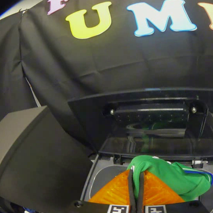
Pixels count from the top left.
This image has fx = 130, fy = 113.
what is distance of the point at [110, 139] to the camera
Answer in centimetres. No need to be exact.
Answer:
29 cm
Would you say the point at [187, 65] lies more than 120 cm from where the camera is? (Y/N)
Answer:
N
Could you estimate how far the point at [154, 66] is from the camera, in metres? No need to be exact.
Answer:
0.64 m
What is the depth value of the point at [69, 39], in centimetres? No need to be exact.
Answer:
71 cm
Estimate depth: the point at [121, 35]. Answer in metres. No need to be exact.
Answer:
0.62 m
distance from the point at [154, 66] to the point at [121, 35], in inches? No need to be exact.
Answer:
12 in
